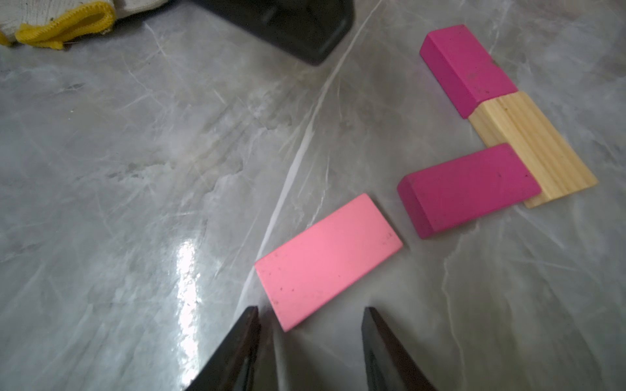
Distance of pixel 437,172 from the lens? Answer in a sentence.
Looking through the camera, pixel 437,172 is about 4.3in away.
Distance of pixel 154,221 from the lens? Answer in a sentence.
Looking through the camera, pixel 154,221 is about 4.6in away.
Distance of pixel 358,167 from the lens? Answer in a sentence.
Looking through the camera, pixel 358,167 is about 5.0in away.
